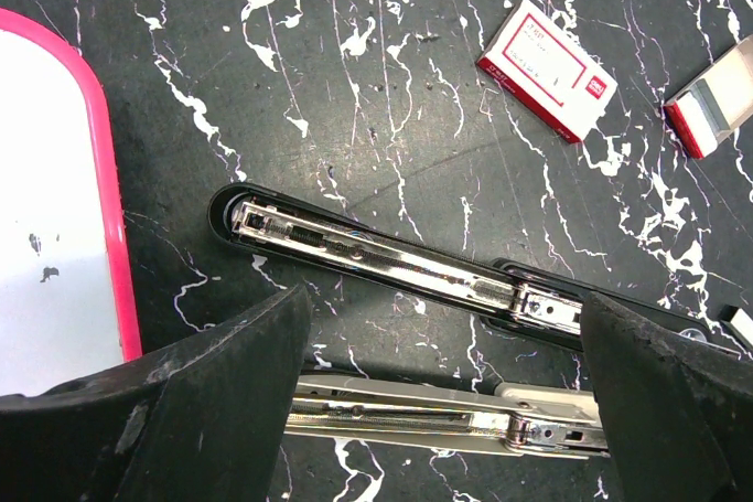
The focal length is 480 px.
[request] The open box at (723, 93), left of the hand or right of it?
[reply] right
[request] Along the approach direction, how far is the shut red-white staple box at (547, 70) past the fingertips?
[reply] approx. 5.6 inches
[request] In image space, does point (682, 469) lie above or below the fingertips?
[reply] below
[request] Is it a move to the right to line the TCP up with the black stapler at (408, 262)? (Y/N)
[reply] N
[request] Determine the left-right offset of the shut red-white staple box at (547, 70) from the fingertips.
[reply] right by 2.1 inches
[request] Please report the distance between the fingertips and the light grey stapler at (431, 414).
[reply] approx. 4.0 inches
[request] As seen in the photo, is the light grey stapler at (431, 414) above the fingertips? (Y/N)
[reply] N
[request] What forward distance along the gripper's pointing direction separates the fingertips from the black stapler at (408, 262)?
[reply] approx. 1.9 inches
